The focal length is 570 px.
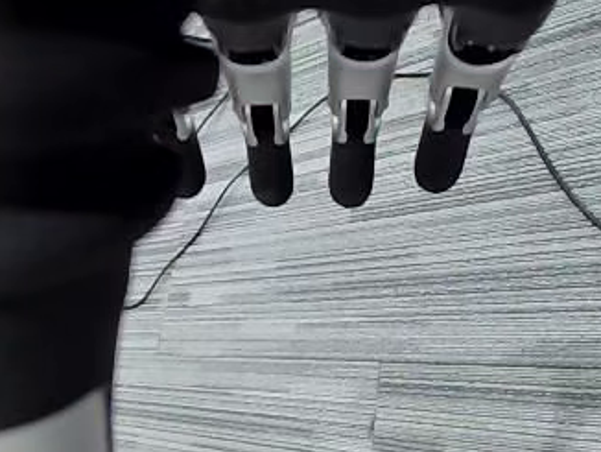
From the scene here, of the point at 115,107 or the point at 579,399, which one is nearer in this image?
the point at 115,107

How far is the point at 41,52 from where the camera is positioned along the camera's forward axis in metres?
0.05

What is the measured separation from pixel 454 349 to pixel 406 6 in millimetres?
636

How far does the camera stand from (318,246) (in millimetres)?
878

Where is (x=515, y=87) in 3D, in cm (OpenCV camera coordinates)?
(27.7, -17.5, 76.4)

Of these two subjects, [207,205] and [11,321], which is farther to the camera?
[207,205]

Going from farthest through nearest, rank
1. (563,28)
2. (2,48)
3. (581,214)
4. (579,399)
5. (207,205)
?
(207,205)
(563,28)
(581,214)
(579,399)
(2,48)

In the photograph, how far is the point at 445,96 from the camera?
0.485 ft

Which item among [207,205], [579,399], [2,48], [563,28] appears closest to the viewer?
[2,48]

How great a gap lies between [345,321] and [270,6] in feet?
2.38

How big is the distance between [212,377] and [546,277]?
1.758 feet

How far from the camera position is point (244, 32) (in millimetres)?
137

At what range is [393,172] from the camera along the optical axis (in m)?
0.84

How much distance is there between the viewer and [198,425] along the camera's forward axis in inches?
35.26

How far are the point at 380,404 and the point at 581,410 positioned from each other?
0.804 ft

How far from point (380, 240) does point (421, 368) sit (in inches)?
7.73

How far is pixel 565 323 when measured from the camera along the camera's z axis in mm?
606

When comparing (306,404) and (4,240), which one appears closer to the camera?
(4,240)

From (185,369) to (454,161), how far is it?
34.04 inches

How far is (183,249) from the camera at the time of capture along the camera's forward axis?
42.26 inches

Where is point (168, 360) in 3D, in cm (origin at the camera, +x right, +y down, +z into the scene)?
(-22.8, 23.4, 99.4)

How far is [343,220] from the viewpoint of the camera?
864 mm

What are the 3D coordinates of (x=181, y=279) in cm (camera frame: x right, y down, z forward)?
(-21.1, 9.8, 105.1)
